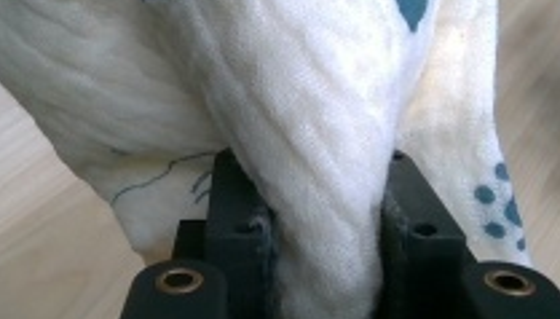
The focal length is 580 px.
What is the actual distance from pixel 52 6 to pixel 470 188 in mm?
75

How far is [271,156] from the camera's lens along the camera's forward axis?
7.9cm

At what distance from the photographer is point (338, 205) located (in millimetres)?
79

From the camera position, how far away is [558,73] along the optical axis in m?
0.460

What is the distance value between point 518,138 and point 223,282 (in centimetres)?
38.9

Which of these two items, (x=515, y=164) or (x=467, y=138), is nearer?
(x=467, y=138)

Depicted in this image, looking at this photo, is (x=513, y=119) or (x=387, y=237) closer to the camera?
(x=387, y=237)

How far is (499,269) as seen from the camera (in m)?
0.076

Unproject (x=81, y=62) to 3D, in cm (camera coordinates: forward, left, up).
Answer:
(8.6, 3.0, 1.5)

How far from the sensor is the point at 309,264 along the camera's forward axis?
82mm

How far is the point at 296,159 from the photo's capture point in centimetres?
7.8

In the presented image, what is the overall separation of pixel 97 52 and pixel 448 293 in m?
0.061

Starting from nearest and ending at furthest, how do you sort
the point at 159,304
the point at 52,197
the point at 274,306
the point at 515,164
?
the point at 159,304, the point at 274,306, the point at 52,197, the point at 515,164

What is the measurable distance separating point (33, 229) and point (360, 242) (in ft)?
0.689

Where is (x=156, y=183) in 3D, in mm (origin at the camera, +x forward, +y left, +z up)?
(97, 21, -4)

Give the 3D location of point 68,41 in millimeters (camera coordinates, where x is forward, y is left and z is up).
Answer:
(85, 32, 18)

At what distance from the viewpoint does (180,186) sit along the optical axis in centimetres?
9.7

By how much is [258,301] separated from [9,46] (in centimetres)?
5.4

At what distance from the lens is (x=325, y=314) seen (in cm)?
8.4

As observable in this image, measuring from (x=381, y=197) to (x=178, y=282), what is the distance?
3.2cm

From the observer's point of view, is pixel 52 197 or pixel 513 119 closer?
pixel 52 197

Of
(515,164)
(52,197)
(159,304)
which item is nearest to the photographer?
(159,304)

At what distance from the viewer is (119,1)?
84 millimetres
